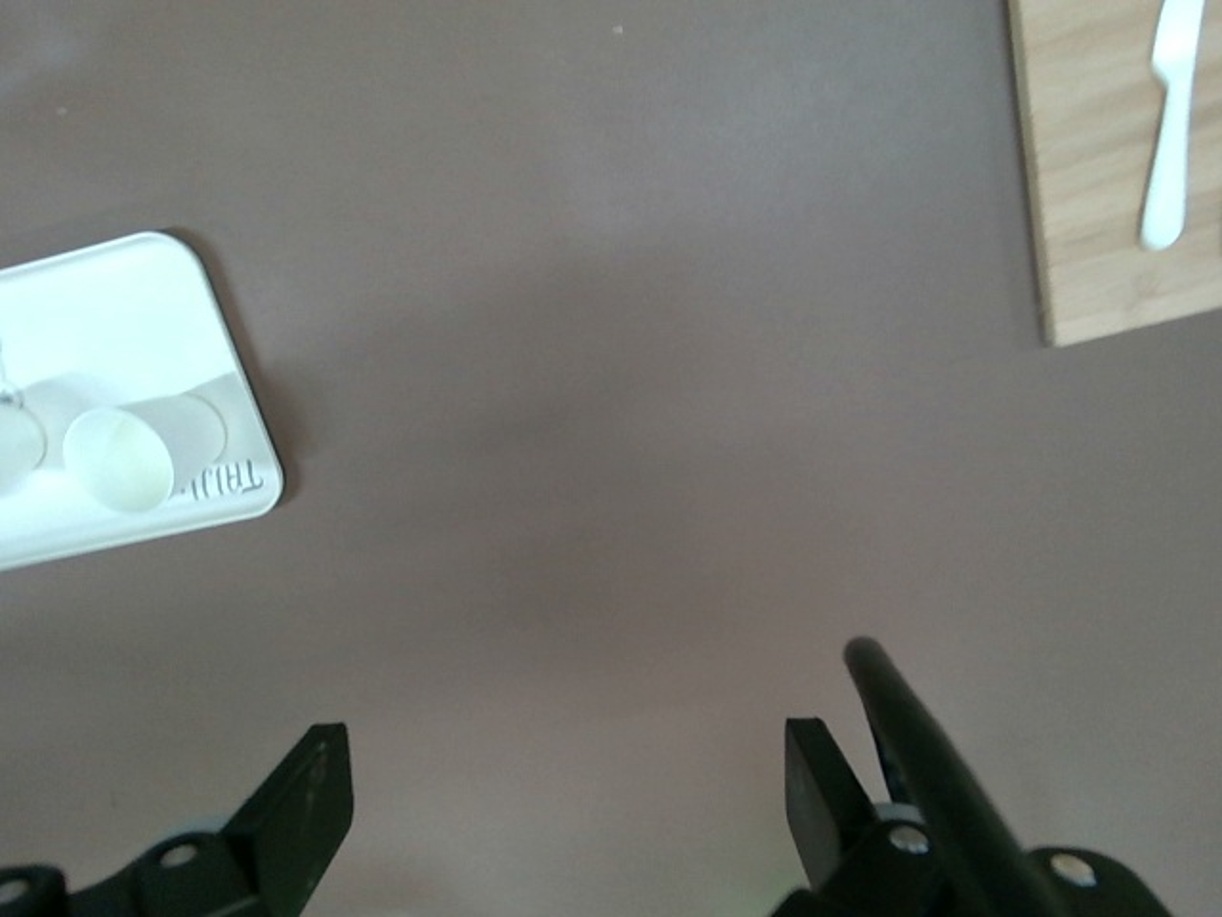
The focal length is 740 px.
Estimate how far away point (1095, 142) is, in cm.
44.5
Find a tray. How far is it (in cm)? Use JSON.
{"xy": [96, 308], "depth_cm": 54.0}
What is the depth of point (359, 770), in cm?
66.1
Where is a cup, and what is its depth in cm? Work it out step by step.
Location: (119, 459)
Endpoints: (137, 403), (156, 506)
Apparent span = √((156 - 137)² + (506 - 403)²) = 105 px
Physical span ≈ 7.2 cm
Distance from the camera = focal length · physical span / apparent span = 740 · 7.2 / 105 = 50.7 cm
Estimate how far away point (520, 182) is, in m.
0.492
